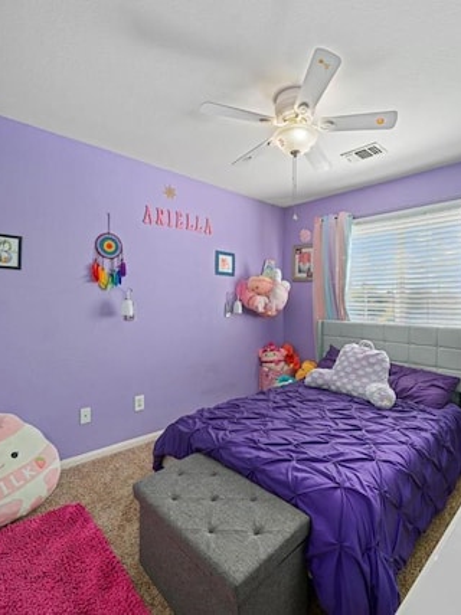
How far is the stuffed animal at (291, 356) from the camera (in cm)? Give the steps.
Endpoints: (284, 343), (297, 371)
Physical size ~ 34.6 cm
Size in the image = sqrt((297 - 284)**2 + (371 - 343)**2) = 31 px
Focal length ~ 340 px
Depth = focal length * physical size / size in the image = 340 * 34.6 / 31 = 379.5 cm
